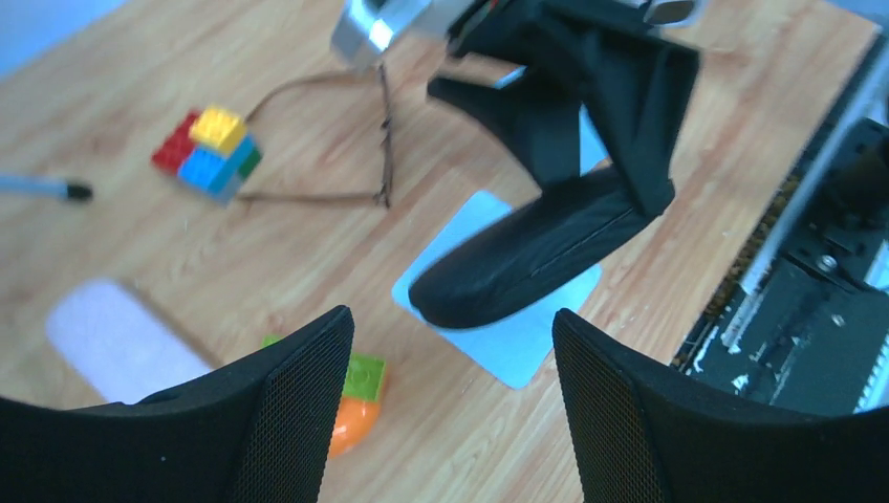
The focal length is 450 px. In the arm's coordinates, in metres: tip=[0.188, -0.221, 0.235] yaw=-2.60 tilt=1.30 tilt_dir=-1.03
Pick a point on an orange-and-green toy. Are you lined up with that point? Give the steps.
Orange-and-green toy: pixel (356, 393)
Spot straight below the gripper: (452, 400)
Offset right in the picture ≈ -0.070 m
Offset up in the picture ≈ -0.001 m
Picture right, in the arm's axes = (cos(yaw), sin(yaw)) = (cos(-2.60), sin(-2.60)) = (-0.857, -0.516)
Picture up, in the arm's axes = (-sin(yaw), cos(yaw)) = (0.516, -0.857)
Move = offset right × picture right + offset up × picture up = -0.070 × (-0.857, -0.516) + (-0.001) × (0.516, -0.857) = (0.059, 0.037) m
Target = tip + move = (0.188, -0.221) + (0.059, 0.037) = (0.247, -0.184) m
Length of the move = √(0.059² + 0.037²) = 0.070 m
Lined up (within 0.02 m)? 0.070 ≥ 0.02, so no
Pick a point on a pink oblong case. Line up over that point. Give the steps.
Pink oblong case: pixel (115, 341)
Spot straight below the gripper: (452, 400)
Offset right in the picture ≈ -0.253 m
Offset up in the picture ≈ 0.031 m
Picture right, in the arm's axes = (cos(yaw), sin(yaw)) = (cos(-2.60), sin(-2.60)) = (-0.857, -0.516)
Picture up, in the arm's axes = (-sin(yaw), cos(yaw)) = (0.516, -0.857)
Move = offset right × picture right + offset up × picture up = -0.253 × (-0.857, -0.516) + 0.031 × (0.516, -0.857) = (0.233, 0.104) m
Target = tip + move = (0.188, -0.221) + (0.233, 0.104) = (0.421, -0.117) m
Length of the move = √(0.233² + 0.104²) = 0.255 m
Lined up before moving (within 0.02 m)? 0.255 ≥ 0.02, so no
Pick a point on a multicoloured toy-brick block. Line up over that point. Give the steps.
Multicoloured toy-brick block: pixel (210, 152)
Spot straight below the gripper: (452, 400)
Offset right in the picture ≈ -0.219 m
Offset up in the picture ≈ 0.198 m
Picture right, in the arm's axes = (cos(yaw), sin(yaw)) = (cos(-2.60), sin(-2.60)) = (-0.857, -0.516)
Picture up, in the arm's axes = (-sin(yaw), cos(yaw)) = (0.516, -0.857)
Move = offset right × picture right + offset up × picture up = -0.219 × (-0.857, -0.516) + 0.198 × (0.516, -0.857) = (0.290, -0.057) m
Target = tip + move = (0.188, -0.221) + (0.290, -0.057) = (0.478, -0.278) m
Length of the move = √(0.290² + (-0.057)²) = 0.296 m
Lined up before moving (within 0.02 m)? 0.296 ≥ 0.02, so no
